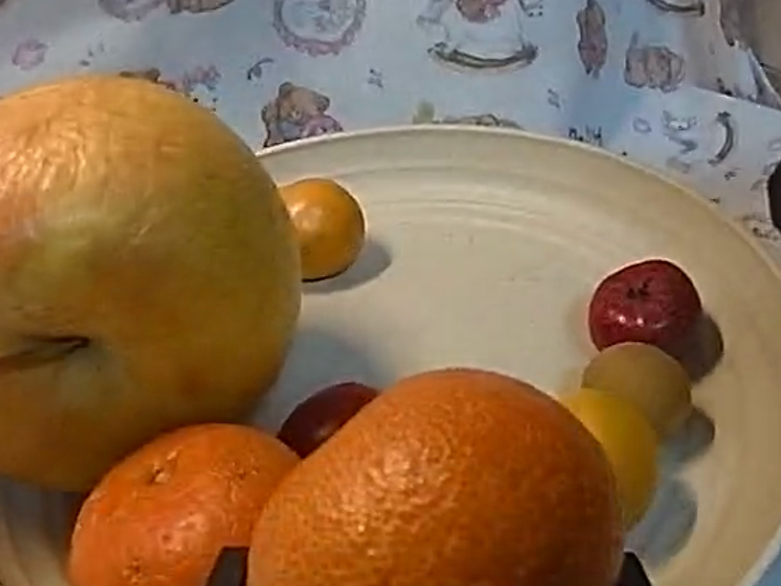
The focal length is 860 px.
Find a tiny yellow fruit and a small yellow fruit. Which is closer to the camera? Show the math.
Tiny yellow fruit: pixel (637, 370), depth ≈ 17.5 cm
Small yellow fruit: pixel (326, 213), depth ≈ 23.4 cm
Comparison: 17.5 < 23.4
Closer to the camera: tiny yellow fruit
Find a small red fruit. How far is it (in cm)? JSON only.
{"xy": [302, 421], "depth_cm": 16.2}
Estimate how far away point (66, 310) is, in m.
0.138
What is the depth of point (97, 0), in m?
0.239
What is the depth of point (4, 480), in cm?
16.9
